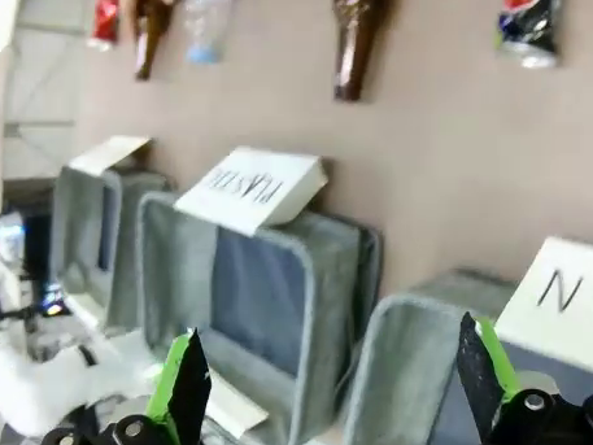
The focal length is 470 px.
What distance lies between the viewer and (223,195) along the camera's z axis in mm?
426

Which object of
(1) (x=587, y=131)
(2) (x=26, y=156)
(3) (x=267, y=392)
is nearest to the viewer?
(1) (x=587, y=131)

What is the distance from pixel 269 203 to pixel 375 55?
0.536 feet

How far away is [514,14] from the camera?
285 mm

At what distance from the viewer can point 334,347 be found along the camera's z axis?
1.244 ft

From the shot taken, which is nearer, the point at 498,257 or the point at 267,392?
the point at 498,257

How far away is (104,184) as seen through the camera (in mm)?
692

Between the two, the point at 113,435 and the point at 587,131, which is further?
the point at 587,131

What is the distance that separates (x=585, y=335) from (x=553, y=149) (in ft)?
0.470

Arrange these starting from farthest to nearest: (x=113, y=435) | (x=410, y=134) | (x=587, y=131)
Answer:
1. (x=410, y=134)
2. (x=587, y=131)
3. (x=113, y=435)

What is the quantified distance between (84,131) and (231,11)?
0.439 metres

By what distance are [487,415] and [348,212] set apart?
32.7 centimetres

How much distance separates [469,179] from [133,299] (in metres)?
0.435

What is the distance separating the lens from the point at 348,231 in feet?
1.343

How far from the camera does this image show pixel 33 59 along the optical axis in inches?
58.60

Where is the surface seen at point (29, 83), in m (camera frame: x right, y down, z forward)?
(-0.994, -0.519, 1.519)

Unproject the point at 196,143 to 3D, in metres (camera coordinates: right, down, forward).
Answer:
(-0.125, -0.099, 0.578)

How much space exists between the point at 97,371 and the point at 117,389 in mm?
61

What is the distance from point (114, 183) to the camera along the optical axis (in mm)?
553

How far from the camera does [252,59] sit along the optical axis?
506 mm

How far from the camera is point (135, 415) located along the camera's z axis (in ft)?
0.328

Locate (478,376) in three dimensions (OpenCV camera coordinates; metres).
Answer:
(0.051, 0.043, 0.121)

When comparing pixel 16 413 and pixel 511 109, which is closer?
pixel 511 109
